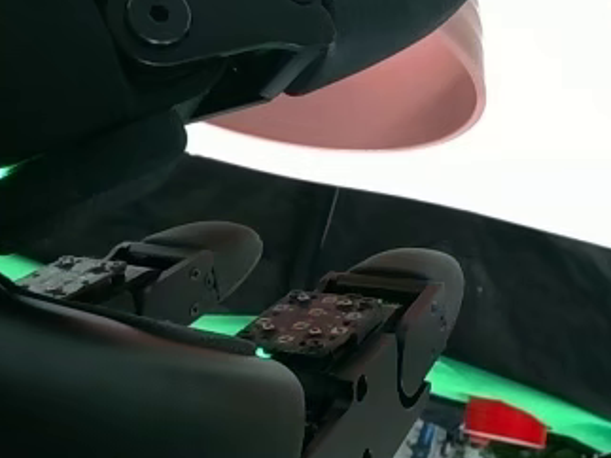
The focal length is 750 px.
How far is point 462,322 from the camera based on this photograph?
2.695 feet

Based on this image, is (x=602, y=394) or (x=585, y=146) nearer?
(x=585, y=146)

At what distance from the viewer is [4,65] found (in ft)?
0.245

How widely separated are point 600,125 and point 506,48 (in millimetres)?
85

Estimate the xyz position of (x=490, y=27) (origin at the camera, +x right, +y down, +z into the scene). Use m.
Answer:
(0.068, -0.074, 0.268)

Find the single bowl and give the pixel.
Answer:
[349, 95]

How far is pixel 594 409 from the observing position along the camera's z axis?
0.830 m

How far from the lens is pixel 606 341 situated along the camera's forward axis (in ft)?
2.769

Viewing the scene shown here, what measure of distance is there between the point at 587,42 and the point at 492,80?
2.02 inches

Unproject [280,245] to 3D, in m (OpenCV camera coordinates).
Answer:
(-0.026, 0.016, 0.794)

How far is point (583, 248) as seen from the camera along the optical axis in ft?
2.812

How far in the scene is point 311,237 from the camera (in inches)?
31.43

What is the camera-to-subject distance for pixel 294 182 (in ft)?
2.629

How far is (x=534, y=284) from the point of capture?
84.3 centimetres

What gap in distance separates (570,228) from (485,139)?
0.169m
